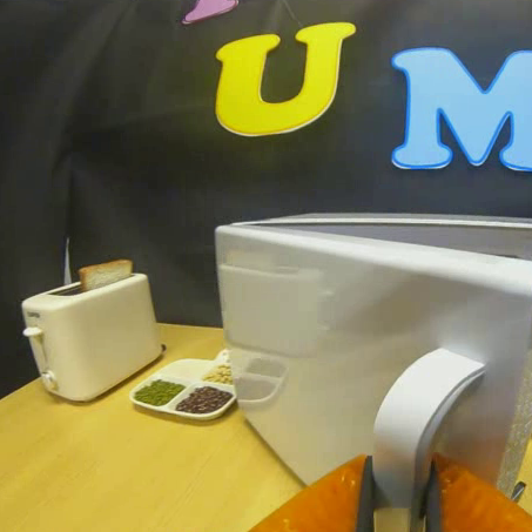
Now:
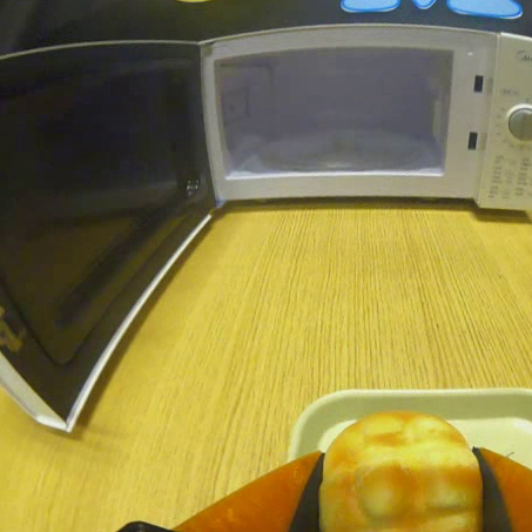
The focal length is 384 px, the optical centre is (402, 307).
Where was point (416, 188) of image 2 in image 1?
hidden
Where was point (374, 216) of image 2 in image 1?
hidden
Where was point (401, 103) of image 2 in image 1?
hidden
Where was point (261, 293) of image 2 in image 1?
out of view
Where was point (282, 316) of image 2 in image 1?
out of view
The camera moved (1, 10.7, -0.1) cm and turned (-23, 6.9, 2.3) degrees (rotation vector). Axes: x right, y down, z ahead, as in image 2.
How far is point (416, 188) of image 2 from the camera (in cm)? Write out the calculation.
Same point in image 1: hidden, so can't triangulate
Depth ≈ 40.7 cm
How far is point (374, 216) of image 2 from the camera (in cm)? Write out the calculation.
Same point in image 1: hidden, so can't triangulate
Depth ≈ 41.5 cm
